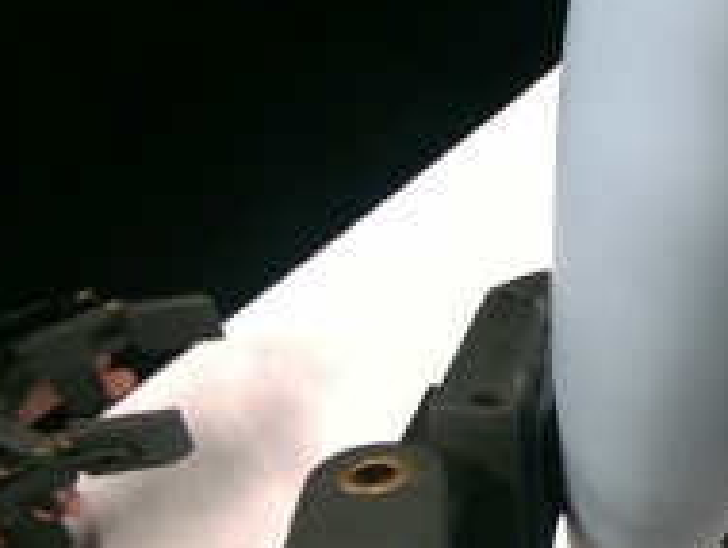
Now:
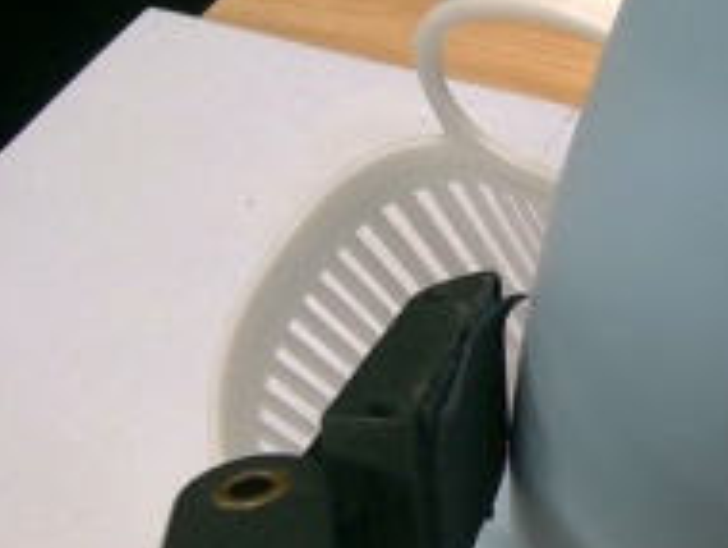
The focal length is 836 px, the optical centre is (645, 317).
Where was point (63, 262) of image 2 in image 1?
[541, 179]
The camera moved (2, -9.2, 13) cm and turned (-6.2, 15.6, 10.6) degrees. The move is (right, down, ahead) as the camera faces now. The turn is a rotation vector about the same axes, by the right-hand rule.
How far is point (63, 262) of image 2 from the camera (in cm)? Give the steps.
Match in image 1: (541, 179)
Lens distortion: small
Corrected for the turn = (541, 179) rotated by (6.2, -15.6, -10.6) degrees = (255, 115)
Shift in x = 255 - 63 = 192 px
Pixels from centre = 255 - 645 = -390 px
Depth = (focal length * move right - pixels from centre * move ahead) / shift = (836 * 2 - (-390) * 13) / 192 = (1672 - (-5070)) / 192 = 6742 / 192 = 35.1 cm
